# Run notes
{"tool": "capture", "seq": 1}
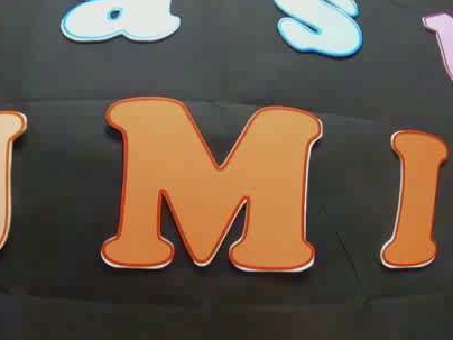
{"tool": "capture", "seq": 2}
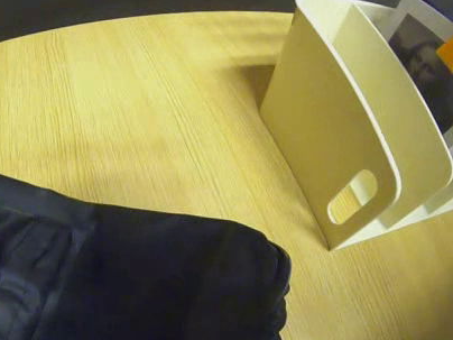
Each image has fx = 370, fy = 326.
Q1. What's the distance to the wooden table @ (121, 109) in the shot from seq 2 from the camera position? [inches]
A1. 15.1 inches

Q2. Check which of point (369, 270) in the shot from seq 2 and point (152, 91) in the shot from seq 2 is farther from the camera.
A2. point (152, 91) in the shot from seq 2

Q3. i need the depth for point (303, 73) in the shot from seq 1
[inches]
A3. 26.6 inches

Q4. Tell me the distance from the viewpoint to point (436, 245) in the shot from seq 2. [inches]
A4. 15.2 inches

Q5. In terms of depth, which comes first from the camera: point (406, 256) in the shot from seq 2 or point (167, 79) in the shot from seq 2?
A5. point (406, 256) in the shot from seq 2

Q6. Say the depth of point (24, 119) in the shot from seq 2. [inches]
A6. 13.8 inches

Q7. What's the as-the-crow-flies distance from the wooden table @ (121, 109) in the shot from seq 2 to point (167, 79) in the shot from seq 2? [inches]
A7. 3.2 inches

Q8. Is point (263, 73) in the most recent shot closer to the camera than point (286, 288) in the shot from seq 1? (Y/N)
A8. Y

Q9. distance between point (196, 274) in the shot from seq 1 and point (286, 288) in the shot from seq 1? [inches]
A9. 6.9 inches

